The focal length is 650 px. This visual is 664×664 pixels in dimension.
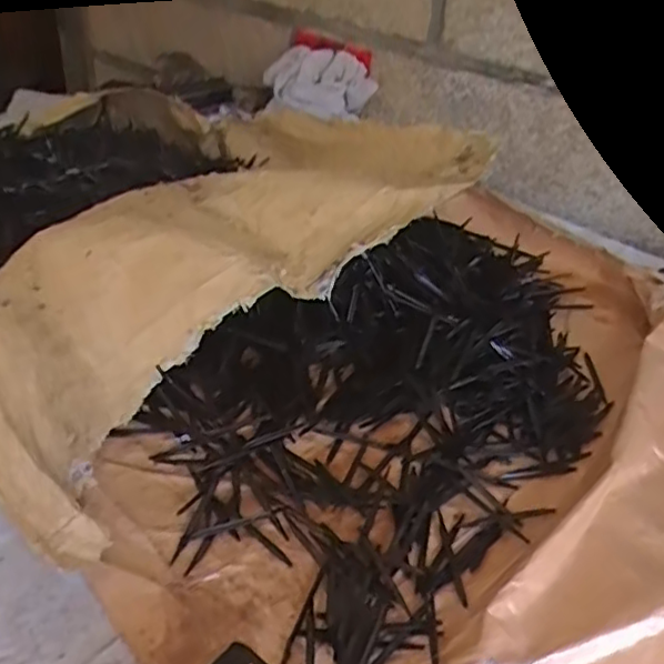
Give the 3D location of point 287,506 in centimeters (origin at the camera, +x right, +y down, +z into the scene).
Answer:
(-4.1, 15.8, 59.1)

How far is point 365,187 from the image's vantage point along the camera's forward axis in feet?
2.50

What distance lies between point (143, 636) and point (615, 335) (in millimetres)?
647

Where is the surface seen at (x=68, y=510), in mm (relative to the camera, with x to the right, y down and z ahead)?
(-214, 144, 530)

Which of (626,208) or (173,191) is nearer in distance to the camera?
(173,191)

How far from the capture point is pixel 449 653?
0.48 meters

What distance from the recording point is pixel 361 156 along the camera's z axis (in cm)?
92.9

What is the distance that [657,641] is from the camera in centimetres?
48.3

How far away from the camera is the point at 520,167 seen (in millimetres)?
1131

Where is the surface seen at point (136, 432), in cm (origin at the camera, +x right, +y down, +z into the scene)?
(-19.6, 10.1, 65.5)

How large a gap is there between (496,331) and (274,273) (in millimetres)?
266

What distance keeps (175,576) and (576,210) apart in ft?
2.89

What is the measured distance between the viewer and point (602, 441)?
67.9cm

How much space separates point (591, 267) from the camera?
94.0 cm

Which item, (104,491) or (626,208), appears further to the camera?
(626,208)

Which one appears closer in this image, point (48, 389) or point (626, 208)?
point (48, 389)

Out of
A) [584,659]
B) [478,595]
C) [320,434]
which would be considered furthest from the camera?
[320,434]

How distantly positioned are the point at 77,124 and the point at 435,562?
0.86 metres

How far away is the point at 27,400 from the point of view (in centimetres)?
56.5

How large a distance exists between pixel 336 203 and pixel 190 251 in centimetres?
18.5

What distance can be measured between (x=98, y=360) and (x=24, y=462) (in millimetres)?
138

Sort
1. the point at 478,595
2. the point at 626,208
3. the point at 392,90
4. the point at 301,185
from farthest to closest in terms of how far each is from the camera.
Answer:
the point at 392,90
the point at 626,208
the point at 301,185
the point at 478,595

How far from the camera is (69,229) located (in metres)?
0.67
